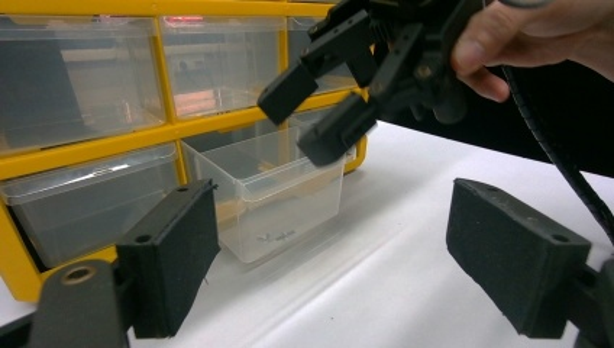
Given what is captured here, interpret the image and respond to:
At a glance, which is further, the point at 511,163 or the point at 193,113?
the point at 511,163

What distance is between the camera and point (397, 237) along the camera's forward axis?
1.081ft

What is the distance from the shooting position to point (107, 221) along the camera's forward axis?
262 millimetres

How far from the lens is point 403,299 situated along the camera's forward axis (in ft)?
0.85

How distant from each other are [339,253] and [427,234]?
4.04 inches

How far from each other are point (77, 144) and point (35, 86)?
0.143 feet

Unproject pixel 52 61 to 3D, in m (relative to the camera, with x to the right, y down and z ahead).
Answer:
(-0.168, -0.074, 0.206)

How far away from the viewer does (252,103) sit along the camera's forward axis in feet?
1.04

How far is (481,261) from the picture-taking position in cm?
8.5

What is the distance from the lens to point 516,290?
0.07 meters

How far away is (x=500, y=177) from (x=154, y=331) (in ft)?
1.65

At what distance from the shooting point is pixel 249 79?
306mm

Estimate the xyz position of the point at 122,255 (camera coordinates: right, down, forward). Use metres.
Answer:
(-0.038, 0.017, 0.065)

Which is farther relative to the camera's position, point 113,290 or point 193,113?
point 193,113

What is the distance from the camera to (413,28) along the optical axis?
0.17m

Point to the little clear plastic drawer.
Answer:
(280,193)

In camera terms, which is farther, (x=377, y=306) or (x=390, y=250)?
(x=390, y=250)

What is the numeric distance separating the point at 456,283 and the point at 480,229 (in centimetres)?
22.1
